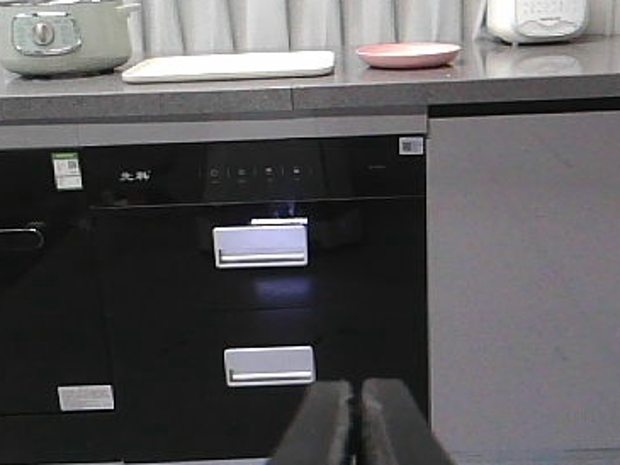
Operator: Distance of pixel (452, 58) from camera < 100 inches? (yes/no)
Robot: yes
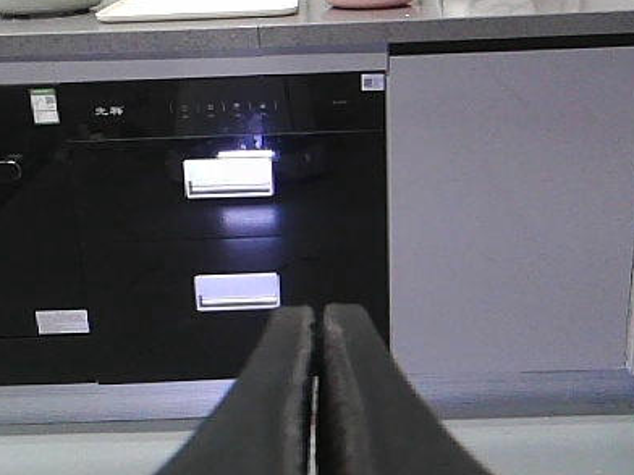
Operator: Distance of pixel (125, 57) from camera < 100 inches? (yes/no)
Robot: yes
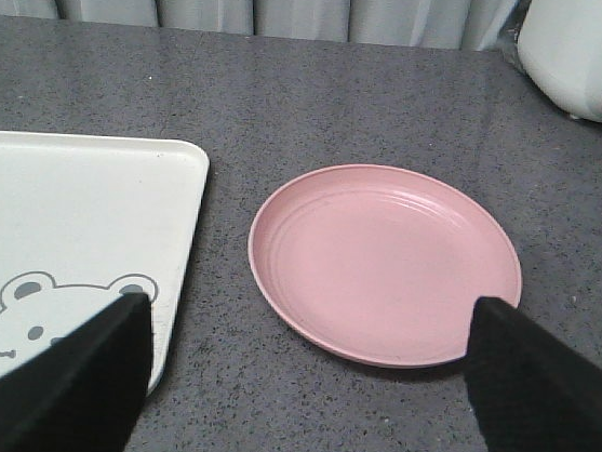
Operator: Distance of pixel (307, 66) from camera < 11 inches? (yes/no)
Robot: no
